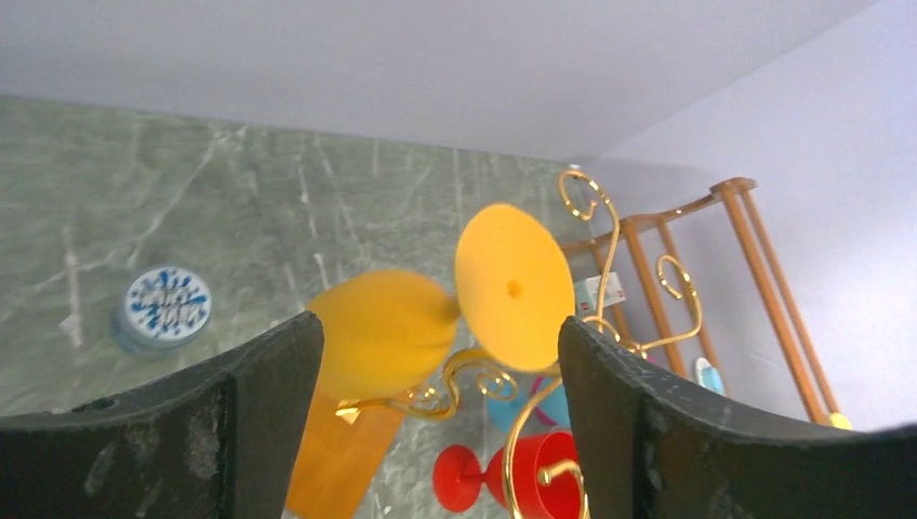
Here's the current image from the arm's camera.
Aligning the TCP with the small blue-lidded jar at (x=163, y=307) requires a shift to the left.
